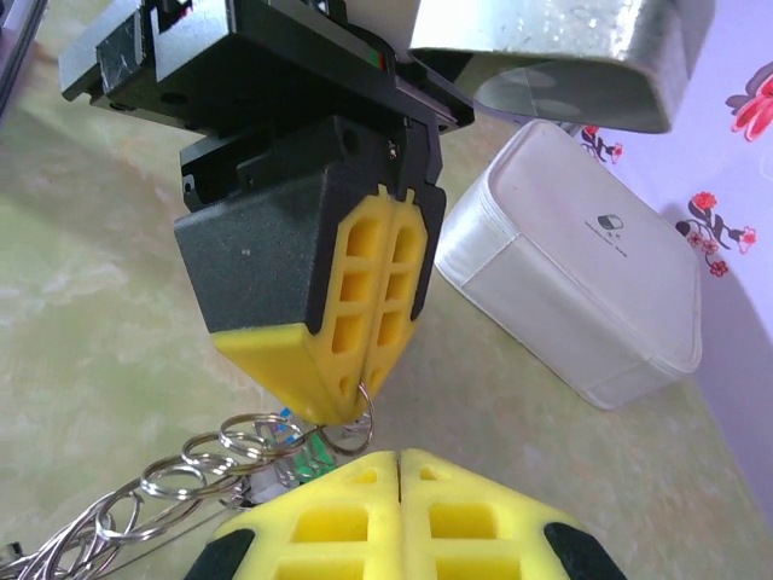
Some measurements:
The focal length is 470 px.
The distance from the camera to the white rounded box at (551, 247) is 402 mm.
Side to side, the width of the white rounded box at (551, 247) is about 251 mm.
